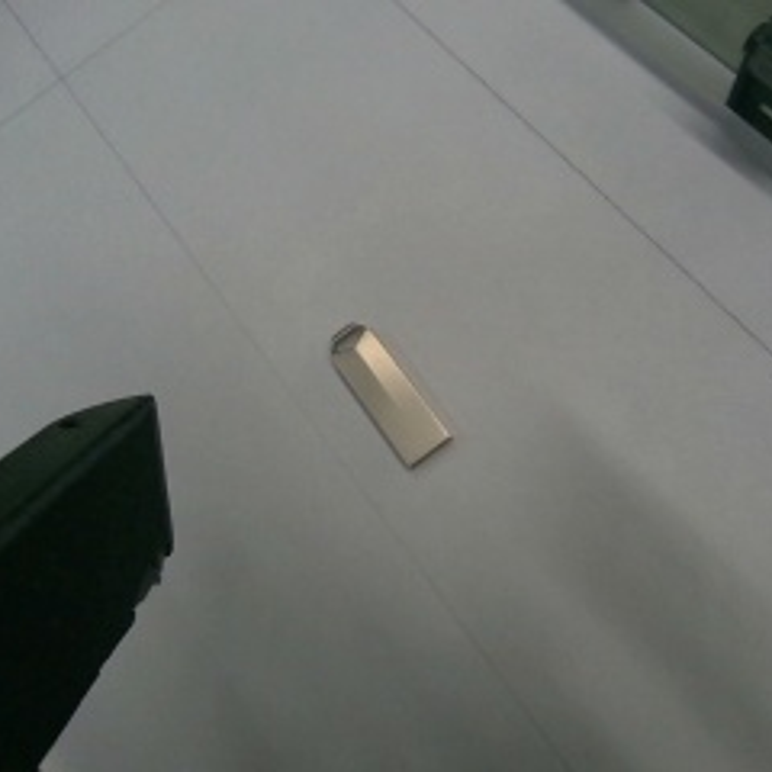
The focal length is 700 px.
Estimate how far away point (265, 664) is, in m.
0.158
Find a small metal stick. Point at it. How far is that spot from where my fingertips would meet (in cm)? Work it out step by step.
Where the fingertips would meet: pixel (498, 426), depth ≈ 11.2 cm
Small metal stick: pixel (390, 397), depth ≈ 17.0 cm
Ahead = object depth - fingertip depth = 17.0 - 11.2 = 5.8 cm
Right of the fingertips ≈ -2.1 cm
Down from the fingertips ≈ -0.4 cm
Distance = √(ahead² + right² + down²) = √(5.8² + (-2.1)² + (-0.4)²) = 6.2 cm
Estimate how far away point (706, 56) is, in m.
0.182
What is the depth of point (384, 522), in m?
0.162
